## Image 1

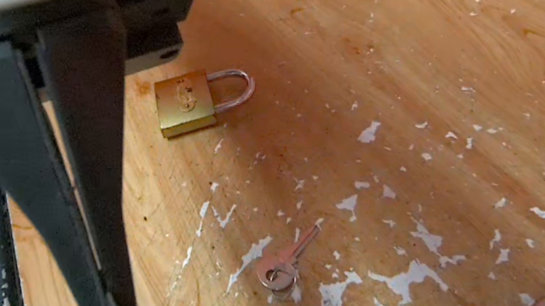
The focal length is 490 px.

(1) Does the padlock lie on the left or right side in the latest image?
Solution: left
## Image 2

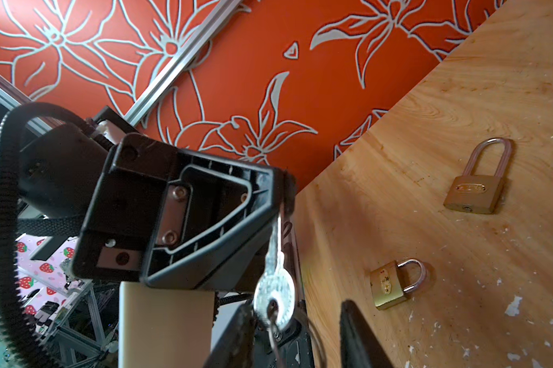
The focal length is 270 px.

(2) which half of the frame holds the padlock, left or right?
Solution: right
